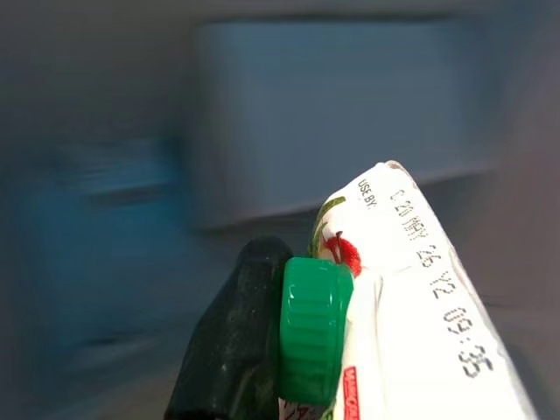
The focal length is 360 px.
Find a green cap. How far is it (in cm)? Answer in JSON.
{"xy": [311, 327], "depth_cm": 6.4}
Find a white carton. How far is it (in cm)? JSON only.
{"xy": [412, 306], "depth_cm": 6.4}
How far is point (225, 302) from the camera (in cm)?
6.5
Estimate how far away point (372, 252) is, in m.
0.076
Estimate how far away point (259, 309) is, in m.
0.063
